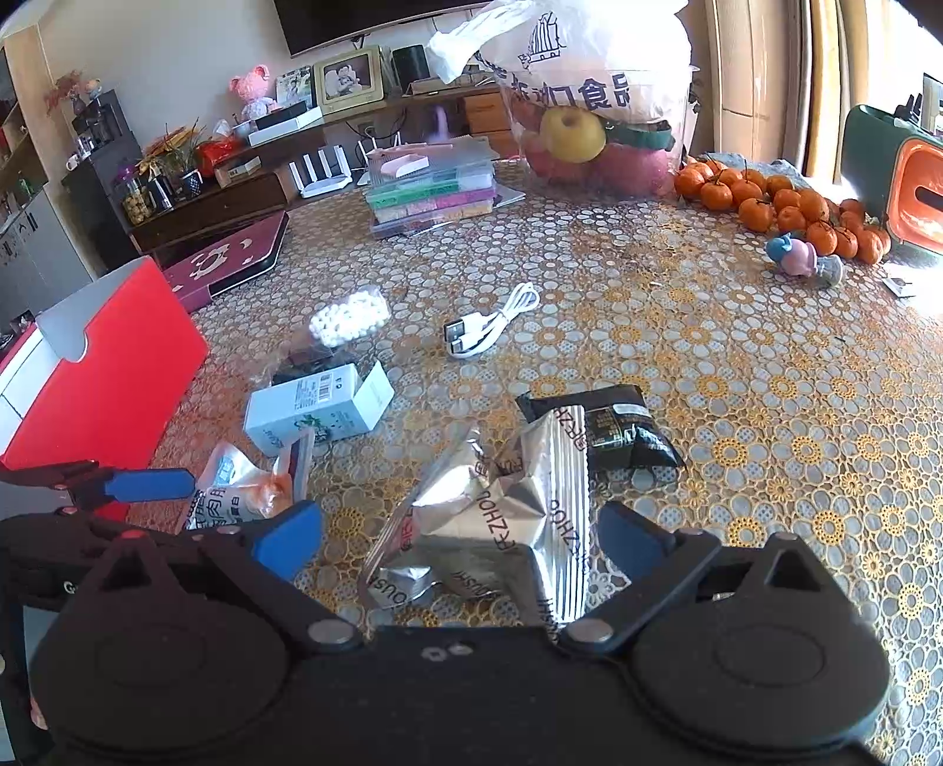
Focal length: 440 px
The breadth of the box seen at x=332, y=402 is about 0.039 m.
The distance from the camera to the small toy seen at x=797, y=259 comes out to 0.258 m.
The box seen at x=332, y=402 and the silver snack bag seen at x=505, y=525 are 0.125 m apart.
